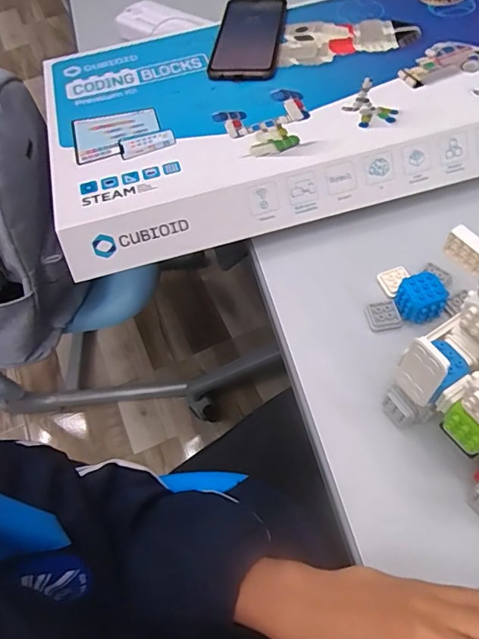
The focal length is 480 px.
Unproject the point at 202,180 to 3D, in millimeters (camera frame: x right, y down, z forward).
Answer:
(-34, -128, 441)

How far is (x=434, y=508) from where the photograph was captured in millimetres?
343

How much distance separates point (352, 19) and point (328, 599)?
618 millimetres

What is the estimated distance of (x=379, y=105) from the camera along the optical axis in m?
0.484

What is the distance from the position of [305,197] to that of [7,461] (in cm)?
33.0

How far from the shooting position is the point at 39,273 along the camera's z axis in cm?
64.6

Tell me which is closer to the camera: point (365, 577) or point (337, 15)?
point (365, 577)

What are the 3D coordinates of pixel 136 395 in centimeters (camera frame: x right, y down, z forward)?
(-22.6, 16.6, 104.9)

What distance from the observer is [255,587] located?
322 mm

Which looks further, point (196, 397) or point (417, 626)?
point (196, 397)

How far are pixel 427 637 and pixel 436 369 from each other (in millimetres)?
147

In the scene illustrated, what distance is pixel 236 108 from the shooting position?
0.501 metres

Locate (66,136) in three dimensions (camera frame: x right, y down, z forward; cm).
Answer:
(-18.0, -18.9, 49.5)

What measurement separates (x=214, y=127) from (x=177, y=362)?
69.6cm

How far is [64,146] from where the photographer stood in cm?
48.9

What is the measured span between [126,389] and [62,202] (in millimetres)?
677

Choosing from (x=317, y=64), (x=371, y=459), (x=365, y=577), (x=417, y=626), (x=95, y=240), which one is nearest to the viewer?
(x=417, y=626)

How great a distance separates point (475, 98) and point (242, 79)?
0.243 m

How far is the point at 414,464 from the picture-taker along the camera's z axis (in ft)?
1.178

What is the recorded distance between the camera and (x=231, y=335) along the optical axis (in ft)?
3.834

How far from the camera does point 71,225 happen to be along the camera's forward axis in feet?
1.399

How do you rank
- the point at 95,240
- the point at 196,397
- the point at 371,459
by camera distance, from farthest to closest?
1. the point at 196,397
2. the point at 95,240
3. the point at 371,459

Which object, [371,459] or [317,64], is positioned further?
[317,64]
